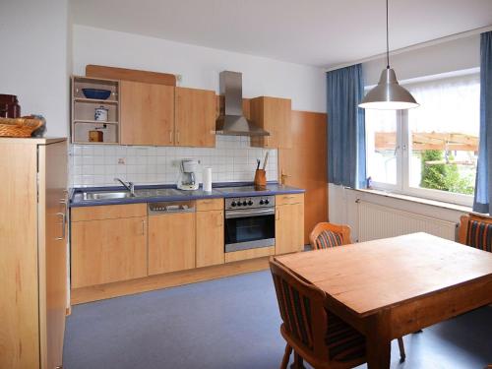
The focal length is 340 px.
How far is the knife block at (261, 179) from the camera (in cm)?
430.1
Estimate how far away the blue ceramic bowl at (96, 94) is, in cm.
332.0
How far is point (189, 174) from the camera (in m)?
3.848
